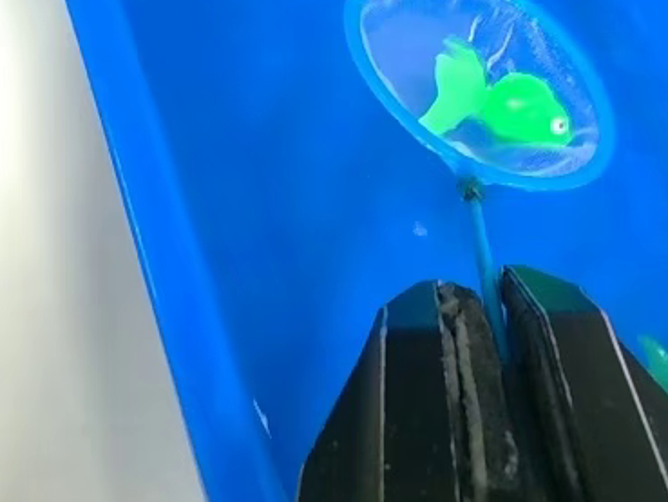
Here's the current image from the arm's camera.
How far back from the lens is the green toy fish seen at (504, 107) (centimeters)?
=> approx. 17 cm
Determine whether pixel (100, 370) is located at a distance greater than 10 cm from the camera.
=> yes
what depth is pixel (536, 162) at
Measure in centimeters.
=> approx. 17 cm
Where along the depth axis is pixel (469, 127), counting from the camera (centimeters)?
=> approx. 17 cm
